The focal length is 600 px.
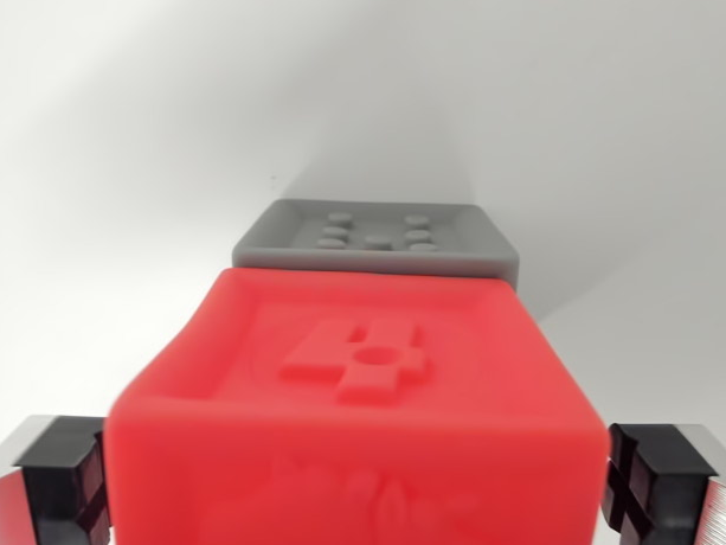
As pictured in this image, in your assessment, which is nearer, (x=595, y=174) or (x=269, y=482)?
(x=269, y=482)

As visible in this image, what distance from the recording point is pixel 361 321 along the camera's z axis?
0.325ft

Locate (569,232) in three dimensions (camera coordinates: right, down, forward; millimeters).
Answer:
(57, -11, 164)

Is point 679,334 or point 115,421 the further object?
point 679,334

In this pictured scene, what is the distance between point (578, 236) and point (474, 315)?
74mm

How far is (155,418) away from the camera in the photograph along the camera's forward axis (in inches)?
2.63

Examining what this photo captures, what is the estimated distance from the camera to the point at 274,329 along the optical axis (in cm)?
9.6

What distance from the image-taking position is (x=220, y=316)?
0.10 meters

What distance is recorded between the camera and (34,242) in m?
0.17

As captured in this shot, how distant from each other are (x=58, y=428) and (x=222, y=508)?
0.05 metres

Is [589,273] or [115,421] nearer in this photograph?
[115,421]

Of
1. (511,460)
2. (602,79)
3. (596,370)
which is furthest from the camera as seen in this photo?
(596,370)

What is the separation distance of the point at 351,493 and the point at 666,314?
0.14 meters

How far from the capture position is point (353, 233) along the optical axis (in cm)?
13.7

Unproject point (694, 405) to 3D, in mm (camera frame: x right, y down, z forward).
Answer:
(99, 40, 178)

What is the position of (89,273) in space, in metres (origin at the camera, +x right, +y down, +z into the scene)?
(-0.076, 0.000, 0.171)

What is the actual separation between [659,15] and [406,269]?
3.79 inches

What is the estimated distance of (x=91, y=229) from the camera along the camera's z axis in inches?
6.58

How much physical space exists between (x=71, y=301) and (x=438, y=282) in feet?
0.38

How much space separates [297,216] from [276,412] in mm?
90

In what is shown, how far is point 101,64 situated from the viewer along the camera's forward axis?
0.15 metres

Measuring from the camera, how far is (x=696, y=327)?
6.73 inches

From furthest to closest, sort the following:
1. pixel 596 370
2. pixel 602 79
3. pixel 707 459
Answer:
pixel 596 370 → pixel 602 79 → pixel 707 459
